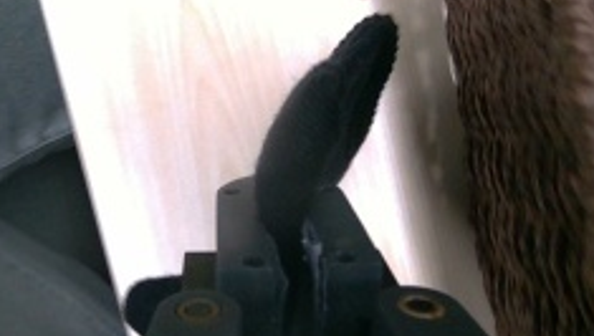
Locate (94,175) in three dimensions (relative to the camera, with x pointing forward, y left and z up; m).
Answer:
(0.265, 0.101, -0.004)

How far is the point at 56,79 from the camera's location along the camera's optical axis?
383 millimetres

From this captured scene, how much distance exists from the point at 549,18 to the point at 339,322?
92 millimetres

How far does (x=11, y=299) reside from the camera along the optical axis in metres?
0.39

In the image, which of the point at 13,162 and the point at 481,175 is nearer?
the point at 481,175

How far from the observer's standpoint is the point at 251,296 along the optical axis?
0.08m

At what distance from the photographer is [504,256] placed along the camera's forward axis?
212mm

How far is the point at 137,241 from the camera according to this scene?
26.6 cm

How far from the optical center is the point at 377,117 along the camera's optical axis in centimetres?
25.3

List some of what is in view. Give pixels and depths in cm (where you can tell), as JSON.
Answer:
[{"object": "black cloth", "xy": [324, 132]}, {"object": "basket wall", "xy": [537, 140], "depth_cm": 15.8}]

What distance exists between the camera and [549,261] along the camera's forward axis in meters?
0.17

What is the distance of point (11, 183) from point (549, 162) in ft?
1.50

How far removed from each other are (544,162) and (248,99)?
0.14m

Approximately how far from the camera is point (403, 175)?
25.4 cm

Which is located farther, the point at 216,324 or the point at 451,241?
the point at 451,241

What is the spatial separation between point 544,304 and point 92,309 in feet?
1.10

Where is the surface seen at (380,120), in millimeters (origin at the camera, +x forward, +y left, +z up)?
(253, -36, 21)

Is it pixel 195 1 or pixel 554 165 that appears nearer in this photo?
pixel 554 165
